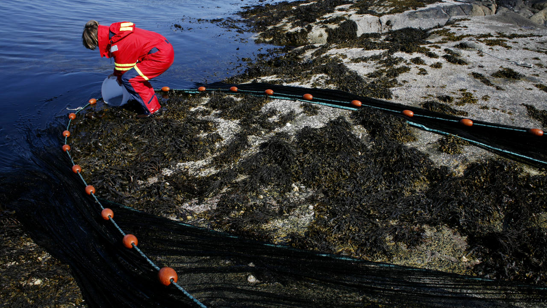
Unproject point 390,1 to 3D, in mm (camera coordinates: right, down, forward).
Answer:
(5301, -6929, 12945)

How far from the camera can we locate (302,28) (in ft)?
38.5

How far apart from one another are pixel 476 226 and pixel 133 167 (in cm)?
453

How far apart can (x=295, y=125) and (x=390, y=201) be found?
2.29 m

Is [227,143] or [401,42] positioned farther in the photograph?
[401,42]

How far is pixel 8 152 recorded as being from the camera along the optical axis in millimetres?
4750

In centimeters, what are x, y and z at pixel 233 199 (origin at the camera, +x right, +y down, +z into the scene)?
(-51, 59, 368)

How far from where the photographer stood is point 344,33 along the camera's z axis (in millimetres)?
10961

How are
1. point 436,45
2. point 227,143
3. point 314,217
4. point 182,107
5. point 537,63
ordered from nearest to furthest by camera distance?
point 314,217
point 227,143
point 182,107
point 537,63
point 436,45

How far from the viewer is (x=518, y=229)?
3156 mm

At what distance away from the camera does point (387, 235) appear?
3170mm

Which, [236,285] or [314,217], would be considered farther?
[314,217]

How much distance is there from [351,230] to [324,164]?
1.18 m

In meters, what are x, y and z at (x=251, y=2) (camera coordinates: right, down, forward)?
(-1.64, -11.07, 20.92)

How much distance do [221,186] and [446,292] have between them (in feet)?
9.04

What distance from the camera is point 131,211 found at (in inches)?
138

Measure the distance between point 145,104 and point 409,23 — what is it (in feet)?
34.1

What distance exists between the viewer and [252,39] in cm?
1236

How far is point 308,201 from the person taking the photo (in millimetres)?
3670

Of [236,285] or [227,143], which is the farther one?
[227,143]

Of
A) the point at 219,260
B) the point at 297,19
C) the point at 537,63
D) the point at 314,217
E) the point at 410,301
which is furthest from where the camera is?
the point at 297,19

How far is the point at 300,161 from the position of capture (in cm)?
427

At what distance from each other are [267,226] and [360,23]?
1045cm
